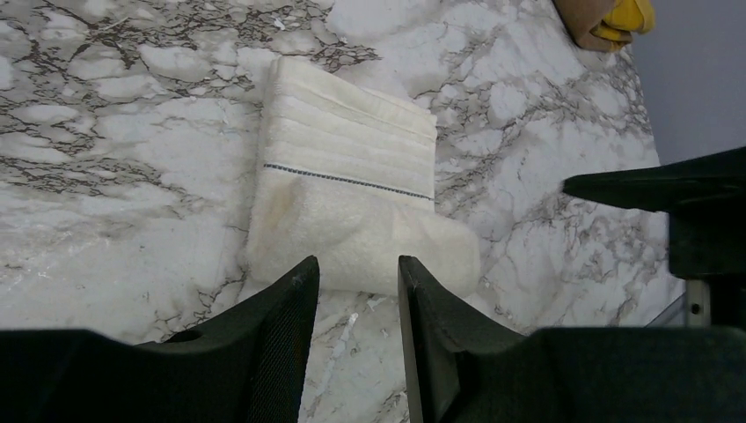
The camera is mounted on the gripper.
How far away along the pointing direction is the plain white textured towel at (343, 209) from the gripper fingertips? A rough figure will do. 7 cm
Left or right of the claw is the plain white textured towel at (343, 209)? left
